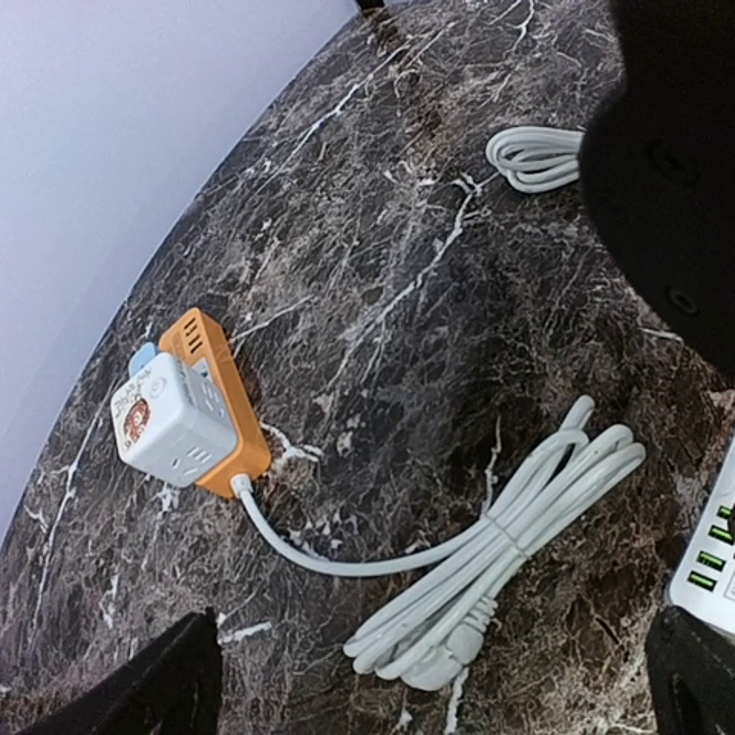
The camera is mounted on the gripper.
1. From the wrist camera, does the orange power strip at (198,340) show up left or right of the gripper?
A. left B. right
A
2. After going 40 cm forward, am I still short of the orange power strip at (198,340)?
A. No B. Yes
A
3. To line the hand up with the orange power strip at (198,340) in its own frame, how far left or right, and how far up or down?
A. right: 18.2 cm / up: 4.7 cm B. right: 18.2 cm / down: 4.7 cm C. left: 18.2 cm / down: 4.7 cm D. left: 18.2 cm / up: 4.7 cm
C
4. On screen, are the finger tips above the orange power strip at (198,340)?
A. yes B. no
B
